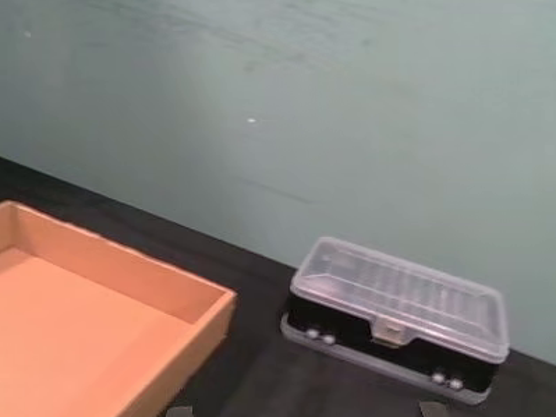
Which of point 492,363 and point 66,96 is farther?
point 66,96

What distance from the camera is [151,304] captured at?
1.341 feet

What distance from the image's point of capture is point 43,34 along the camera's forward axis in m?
0.854

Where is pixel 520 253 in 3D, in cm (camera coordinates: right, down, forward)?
(30.5, 5.6, 69.4)

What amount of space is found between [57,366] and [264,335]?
0.483 feet

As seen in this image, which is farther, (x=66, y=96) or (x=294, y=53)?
(x=66, y=96)

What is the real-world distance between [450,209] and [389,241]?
0.308 ft

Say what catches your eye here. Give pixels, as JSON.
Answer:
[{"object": "clear lid", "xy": [397, 317]}]

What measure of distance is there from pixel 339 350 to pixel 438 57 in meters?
0.407

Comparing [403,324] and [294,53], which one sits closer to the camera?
[403,324]

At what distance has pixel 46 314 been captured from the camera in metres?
0.375

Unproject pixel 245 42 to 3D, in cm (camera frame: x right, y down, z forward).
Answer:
(-4.3, -22.0, 73.8)

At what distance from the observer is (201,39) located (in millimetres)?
760

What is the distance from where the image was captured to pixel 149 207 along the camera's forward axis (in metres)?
0.890

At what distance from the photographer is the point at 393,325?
38.0cm

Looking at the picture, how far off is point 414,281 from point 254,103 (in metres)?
0.412

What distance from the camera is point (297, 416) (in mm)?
342

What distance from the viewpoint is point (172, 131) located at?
82.5 cm
